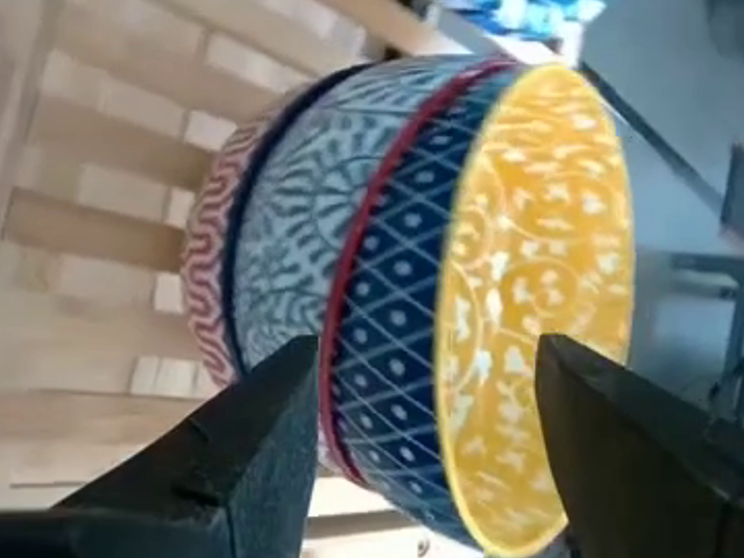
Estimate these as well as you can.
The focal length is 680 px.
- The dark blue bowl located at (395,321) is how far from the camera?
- 13.2 cm
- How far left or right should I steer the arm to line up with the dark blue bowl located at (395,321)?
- Left 0.8 cm
